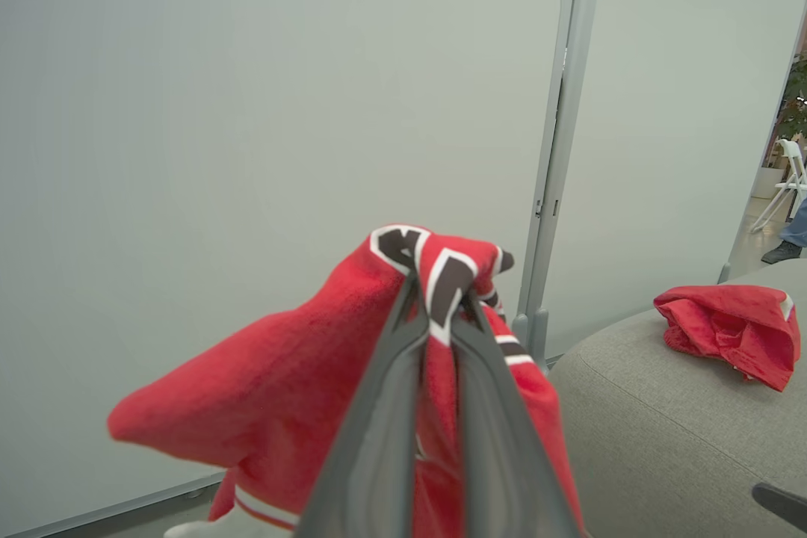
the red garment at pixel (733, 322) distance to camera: 45.7 cm
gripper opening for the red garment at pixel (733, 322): 10.0 cm
